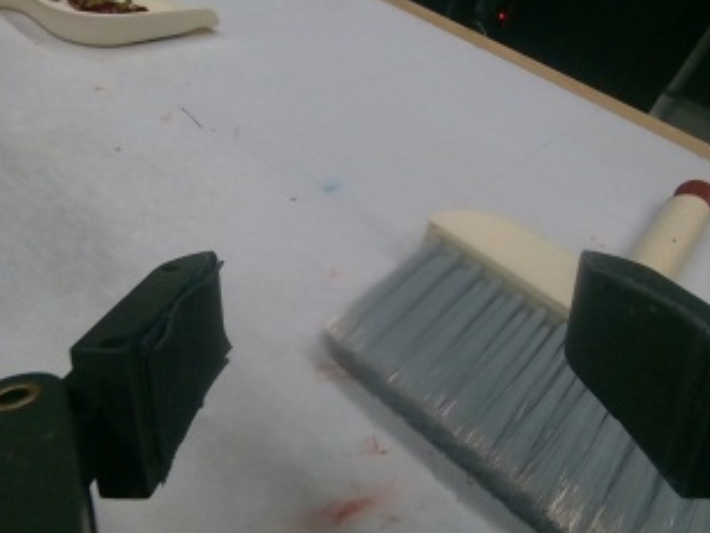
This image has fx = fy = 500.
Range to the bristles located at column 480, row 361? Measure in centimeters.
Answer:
Roughly 16.9 cm.
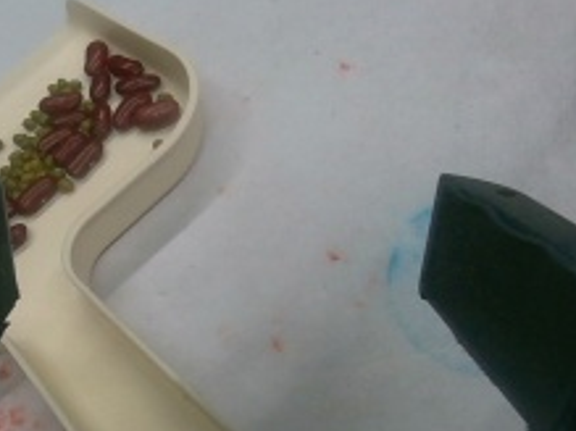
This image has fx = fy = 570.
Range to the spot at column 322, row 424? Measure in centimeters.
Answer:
Roughly 13.6 cm.
